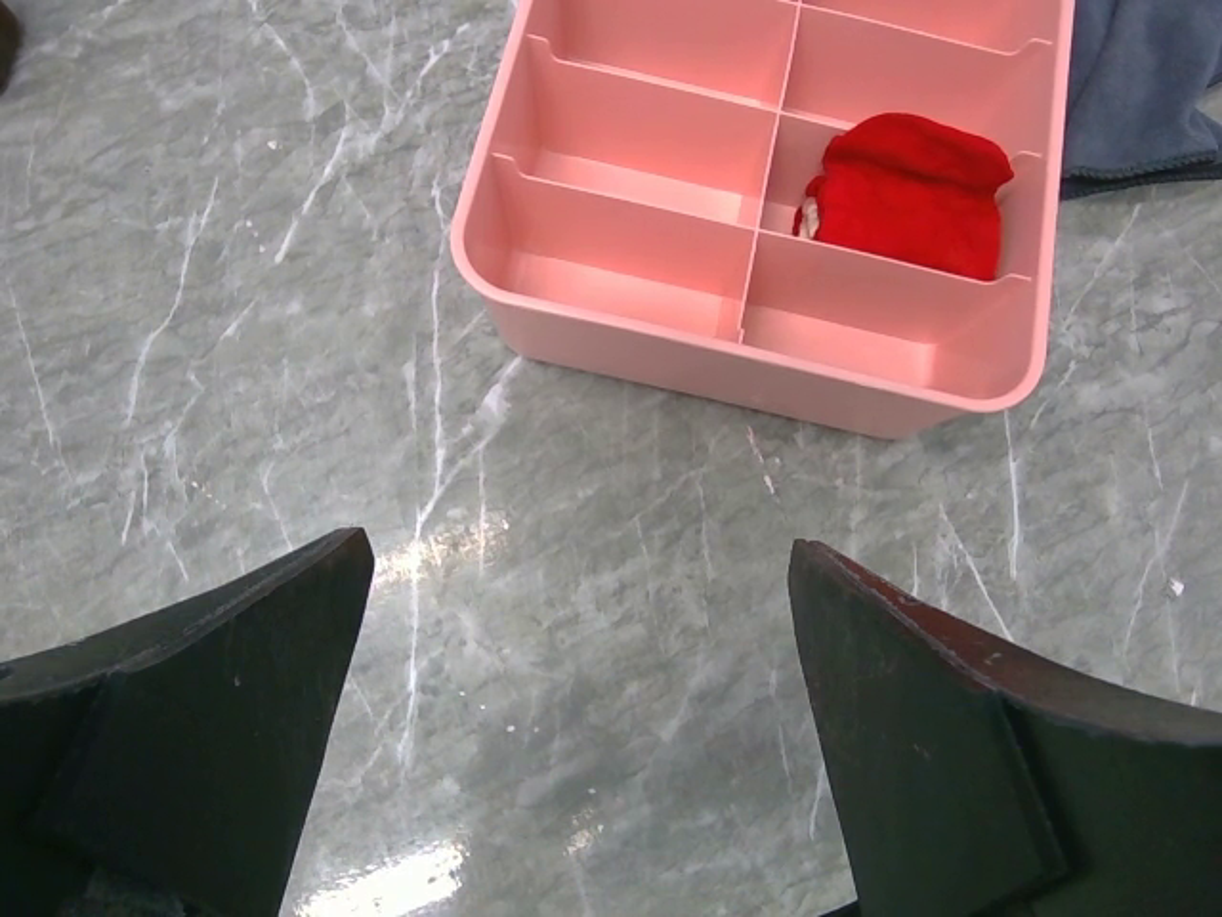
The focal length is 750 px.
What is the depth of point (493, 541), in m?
0.344
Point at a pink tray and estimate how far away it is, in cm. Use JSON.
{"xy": [655, 134], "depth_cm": 35.7}
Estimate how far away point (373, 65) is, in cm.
39.6
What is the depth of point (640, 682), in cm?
33.4
